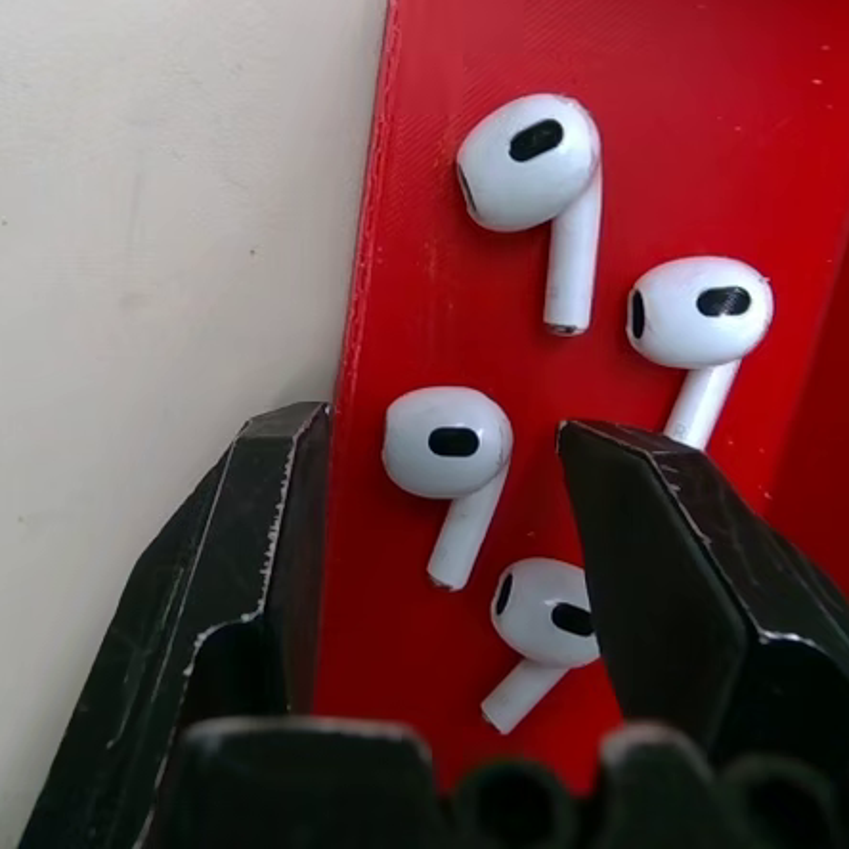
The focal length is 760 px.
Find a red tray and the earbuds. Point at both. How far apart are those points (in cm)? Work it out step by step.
Red tray: at (689, 102), depth ~ 10.2 cm
Earbuds: at (446, 448), depth ~ 9.8 cm
Offset in the image plane ~ 5.7 cm
Depth offset = 10.2 - 9.8 = 0.4 cm
Straight-line distance = sqrt(offset in the image plane**2 + depth offset**2) = sqrt(5.7**2 + 0.4**2) = 5.7 cm
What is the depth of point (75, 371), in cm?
10.4
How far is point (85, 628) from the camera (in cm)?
11.3
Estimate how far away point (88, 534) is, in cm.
11.0
